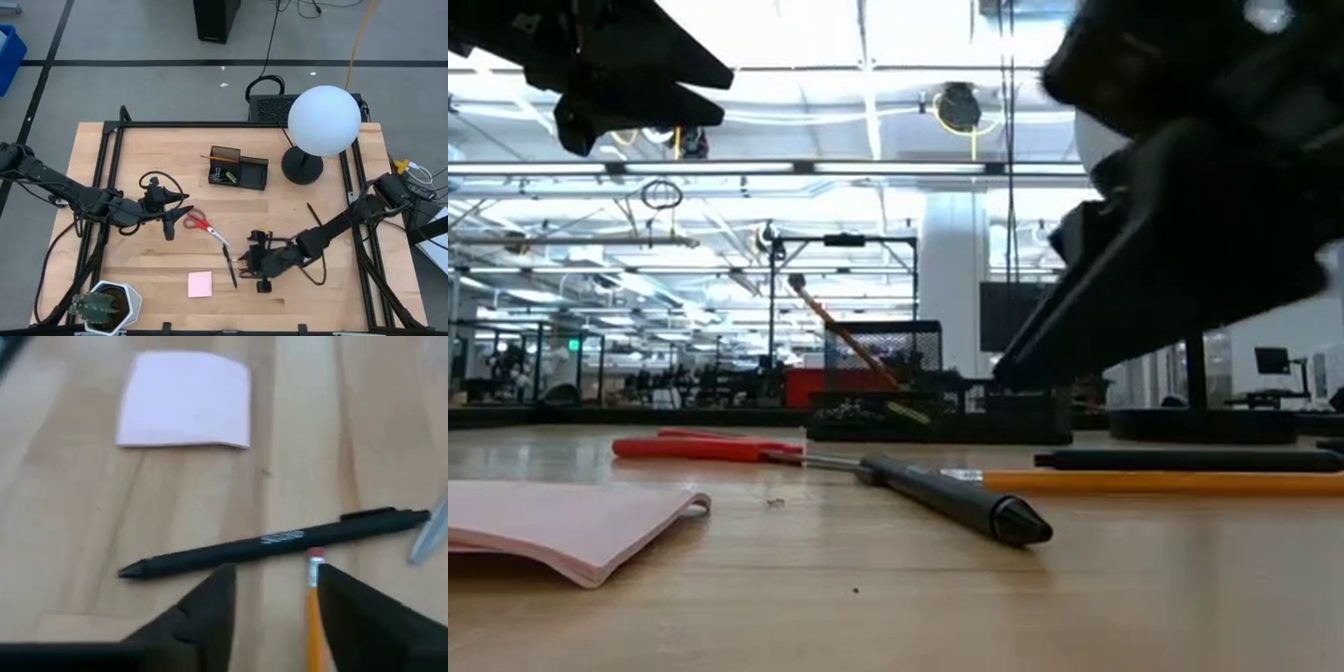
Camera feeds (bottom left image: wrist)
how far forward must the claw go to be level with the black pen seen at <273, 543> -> Approximately 1.5 inches.
